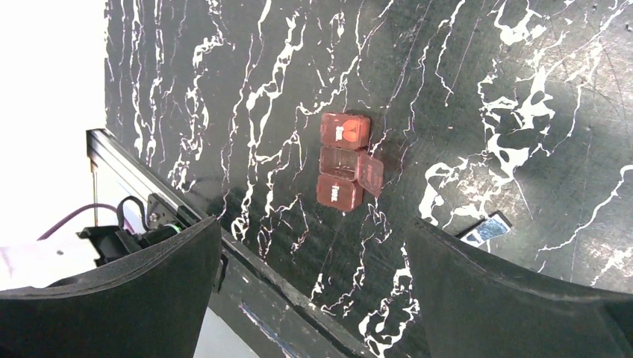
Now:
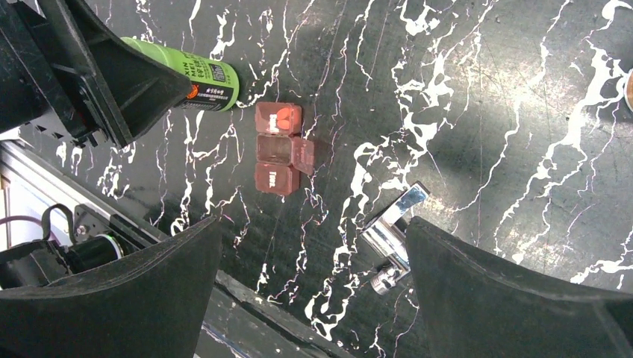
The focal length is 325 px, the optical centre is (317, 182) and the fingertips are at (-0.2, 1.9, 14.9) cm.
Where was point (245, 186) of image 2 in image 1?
[306, 194]
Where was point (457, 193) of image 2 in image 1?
[547, 230]
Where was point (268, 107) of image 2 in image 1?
[334, 119]
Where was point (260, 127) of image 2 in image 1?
[325, 139]
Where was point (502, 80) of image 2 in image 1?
[626, 103]
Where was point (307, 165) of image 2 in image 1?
[373, 186]
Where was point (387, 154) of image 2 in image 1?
[464, 177]
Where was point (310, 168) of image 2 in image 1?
[376, 189]
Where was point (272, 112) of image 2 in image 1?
[338, 125]
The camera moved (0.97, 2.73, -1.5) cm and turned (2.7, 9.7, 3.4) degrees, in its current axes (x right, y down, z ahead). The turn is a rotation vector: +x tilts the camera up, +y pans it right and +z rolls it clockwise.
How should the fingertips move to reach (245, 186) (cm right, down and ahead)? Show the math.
Match in image 1: (306, 194)
Lens distortion: small
With the camera's turn undone = (306, 194) rotated by (-2.7, -9.7, -3.4) degrees = (251, 212)
Disparity in y = 212 - 186 = 26 px
Pixels from centre = 212 - 182 = 30 px
Depth = (focal length × move down - pixels from centre × move ahead) / disparity = (325 × 2.73 - 30 × (-1.5)) / 26 = (887.25 - (-45)) / 26 = 932.25 / 26 = 35.9 cm
Right of the camera = (x - centre x) × depth / focal length = (245 - 317) × 35.9 / 325 = -8.0 cm
Down from the camera = (y - centre y) × depth / focal length = (186 - 182) × 35.9 / 325 = 0.4 cm
From the fingertips = (right, down, depth) - fingertips = (-8.0, 0.4, 35.9) - (-0.2, 1.9, 14.9) = (-7.8, -1.5, 21.0) cm
Between the fingers? no
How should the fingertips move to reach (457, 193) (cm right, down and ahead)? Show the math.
Match in image 1: (547, 230)
Lens distortion: small
With the camera's turn undone = (547, 230) rotated by (-2.7, -9.7, -3.4) degrees = (476, 229)
Disparity in y = 229 - 193 = 36 px
Pixels from centre = 229 - 182 = 47 px
Depth = (focal length × move down - pixels from centre × move ahead) / disparity = (325 × 2.73 - 47 × (-1.5)) / 36 = (887.25 - (-70.5)) / 36 = 957.75 / 36 = 26.6 cm
Right of the camera = (x - centre x) × depth / focal length = (457 - 317) × 26.6 / 325 = 11.5 cm
Down from the camera = (y - centre y) × depth / focal length = (193 - 182) × 26.6 / 325 = 0.9 cm
From the fingertips = (right, down, depth) - fingertips = (11.5, 0.9, 26.6) - (-0.2, 1.9, 14.9) = (11.7, -1.0, 11.7) cm
Between the fingers? no
